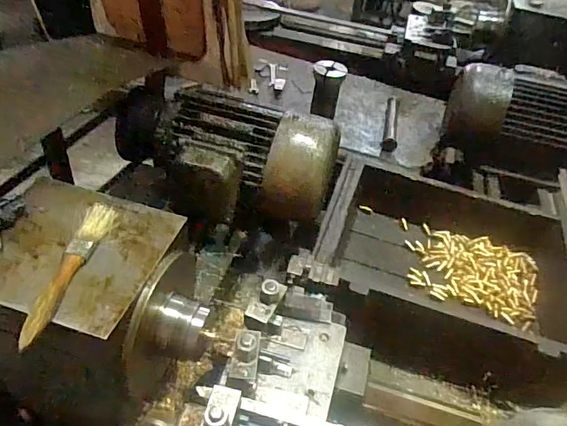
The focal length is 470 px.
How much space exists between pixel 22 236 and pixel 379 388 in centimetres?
42.3

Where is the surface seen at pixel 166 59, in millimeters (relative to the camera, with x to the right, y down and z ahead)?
(-224, -293, 897)

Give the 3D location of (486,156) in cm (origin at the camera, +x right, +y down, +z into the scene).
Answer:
(40.3, -11.2, 92.8)

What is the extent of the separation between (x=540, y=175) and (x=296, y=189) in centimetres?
53.6

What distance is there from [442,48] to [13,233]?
1020 mm

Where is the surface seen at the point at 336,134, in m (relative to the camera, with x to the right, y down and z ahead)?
(0.084, -0.124, 0.736)

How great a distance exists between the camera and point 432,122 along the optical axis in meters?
1.05

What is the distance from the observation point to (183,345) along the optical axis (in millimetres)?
452

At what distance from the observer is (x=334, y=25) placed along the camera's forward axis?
4.435ft

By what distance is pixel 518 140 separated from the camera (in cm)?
90.5

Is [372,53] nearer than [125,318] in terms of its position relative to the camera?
No

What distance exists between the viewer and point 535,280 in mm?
818

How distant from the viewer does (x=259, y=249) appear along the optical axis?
35.15 inches

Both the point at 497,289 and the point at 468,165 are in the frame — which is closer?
the point at 497,289

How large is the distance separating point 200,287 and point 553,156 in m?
0.72

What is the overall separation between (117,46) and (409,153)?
1.931 ft

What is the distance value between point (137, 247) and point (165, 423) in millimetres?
197

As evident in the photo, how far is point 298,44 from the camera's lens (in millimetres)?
1294

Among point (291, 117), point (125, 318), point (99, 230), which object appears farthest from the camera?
point (291, 117)

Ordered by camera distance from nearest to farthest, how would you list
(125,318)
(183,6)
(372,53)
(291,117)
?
1. (125,318)
2. (291,117)
3. (183,6)
4. (372,53)

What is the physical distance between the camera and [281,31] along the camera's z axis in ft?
4.29

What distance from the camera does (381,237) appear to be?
88.3cm

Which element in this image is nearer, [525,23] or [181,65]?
[181,65]
